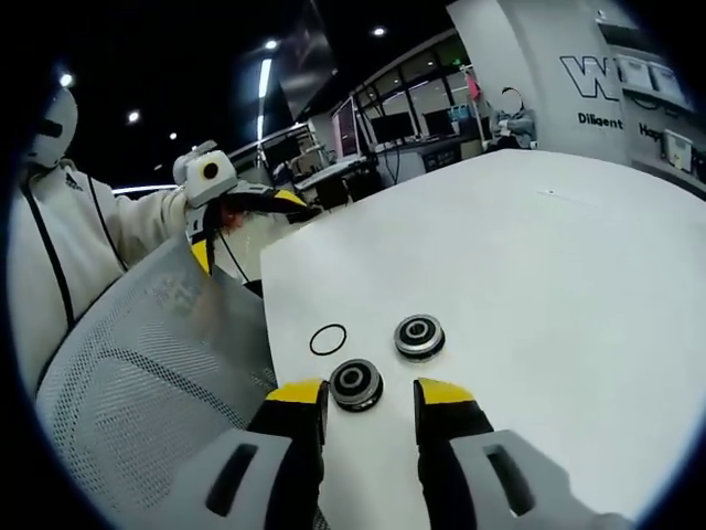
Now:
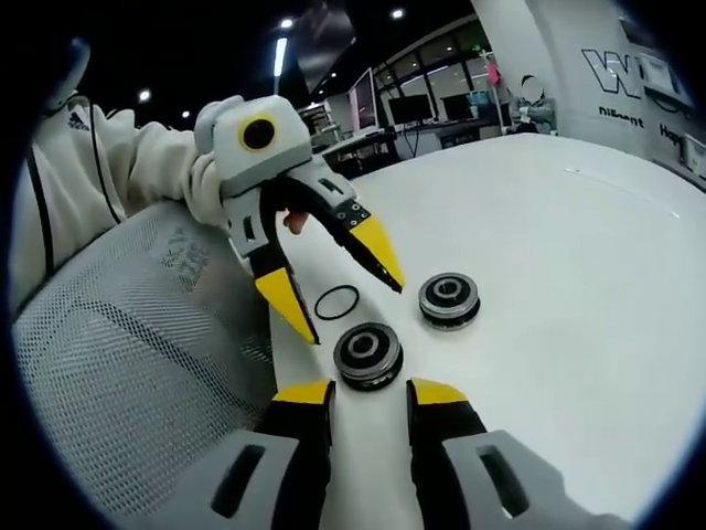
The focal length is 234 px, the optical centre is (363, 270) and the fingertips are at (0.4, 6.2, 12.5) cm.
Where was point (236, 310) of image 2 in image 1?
[237, 345]
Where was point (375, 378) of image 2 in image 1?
[362, 402]
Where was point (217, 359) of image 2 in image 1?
[227, 389]
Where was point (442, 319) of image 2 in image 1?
[415, 354]
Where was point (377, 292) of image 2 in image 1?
[361, 328]
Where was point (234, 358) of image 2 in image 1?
[240, 387]
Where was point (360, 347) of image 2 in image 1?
[349, 379]
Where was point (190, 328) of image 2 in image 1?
[201, 365]
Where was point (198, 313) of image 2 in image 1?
[205, 351]
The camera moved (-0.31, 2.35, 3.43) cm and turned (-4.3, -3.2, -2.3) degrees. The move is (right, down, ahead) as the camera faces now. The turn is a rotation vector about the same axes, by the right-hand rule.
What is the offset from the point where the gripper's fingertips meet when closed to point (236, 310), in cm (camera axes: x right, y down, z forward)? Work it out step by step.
In image 1: (237, 345)
Lens distortion: too large to triangulate
Depth: about 22.8 cm
Right of the camera: about -14.0 cm
Down from the camera: about 4.4 cm
Offset = (right, down, depth) - fingertips = (-14.0, 4.4, 22.8) - (0.4, 6.2, 12.5) = (-14.4, -1.8, 10.3) cm
Would closing now pinch that exact spot? no
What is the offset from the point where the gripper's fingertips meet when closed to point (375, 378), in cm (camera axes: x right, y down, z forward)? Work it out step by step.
In image 1: (362, 402)
Lens distortion: too large to triangulate
Depth: about 12.2 cm
Right of the camera: about 0.7 cm
Down from the camera: about 6.1 cm
Offset = (right, down, depth) - fingertips = (0.7, 6.1, 12.2) - (0.4, 6.2, 12.5) = (0.3, -0.1, -0.3) cm
Would closing now pinch that exact spot? yes
